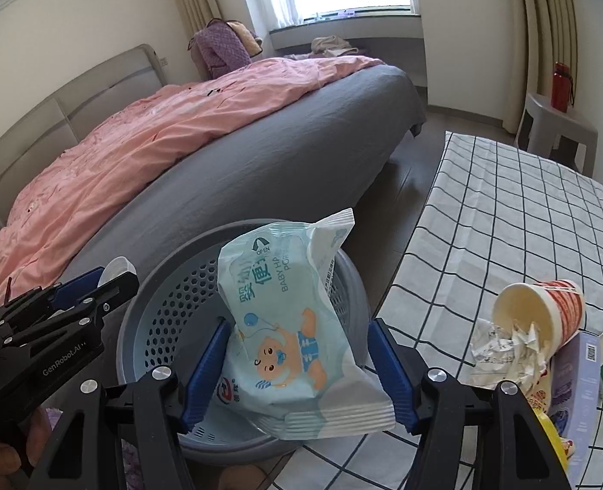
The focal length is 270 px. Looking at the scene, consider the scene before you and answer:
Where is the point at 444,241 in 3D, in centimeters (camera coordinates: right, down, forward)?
(15.4, -0.5, 25.5)

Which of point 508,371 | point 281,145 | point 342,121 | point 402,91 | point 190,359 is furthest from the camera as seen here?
point 402,91

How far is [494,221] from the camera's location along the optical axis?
0.864 feet

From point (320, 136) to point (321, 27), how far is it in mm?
2024

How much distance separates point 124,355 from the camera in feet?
0.707

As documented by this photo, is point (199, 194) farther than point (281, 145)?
No

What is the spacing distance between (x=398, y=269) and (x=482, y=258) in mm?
100

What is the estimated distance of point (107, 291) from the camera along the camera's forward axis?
137mm

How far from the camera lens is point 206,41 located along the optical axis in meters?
1.312

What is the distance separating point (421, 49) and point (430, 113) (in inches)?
22.83

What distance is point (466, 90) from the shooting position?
1.333 metres

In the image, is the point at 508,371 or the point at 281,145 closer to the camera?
the point at 508,371

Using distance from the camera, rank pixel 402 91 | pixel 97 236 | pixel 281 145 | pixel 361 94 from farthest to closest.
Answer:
pixel 402 91, pixel 361 94, pixel 281 145, pixel 97 236

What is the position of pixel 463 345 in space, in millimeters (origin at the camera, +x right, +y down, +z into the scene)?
(137, 83, 181)

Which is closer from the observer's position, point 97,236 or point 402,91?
point 97,236

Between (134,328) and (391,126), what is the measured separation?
90.1cm

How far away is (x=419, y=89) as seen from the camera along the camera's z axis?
1.808 metres

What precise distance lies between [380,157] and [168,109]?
28.75 inches

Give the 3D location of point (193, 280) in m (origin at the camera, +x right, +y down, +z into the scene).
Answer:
(-0.148, 0.048, 0.338)

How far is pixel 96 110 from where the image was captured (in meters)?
1.408

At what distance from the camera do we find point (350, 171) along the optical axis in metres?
0.641

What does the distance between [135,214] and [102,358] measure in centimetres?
23.3

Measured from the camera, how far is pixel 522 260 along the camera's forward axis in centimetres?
21.7
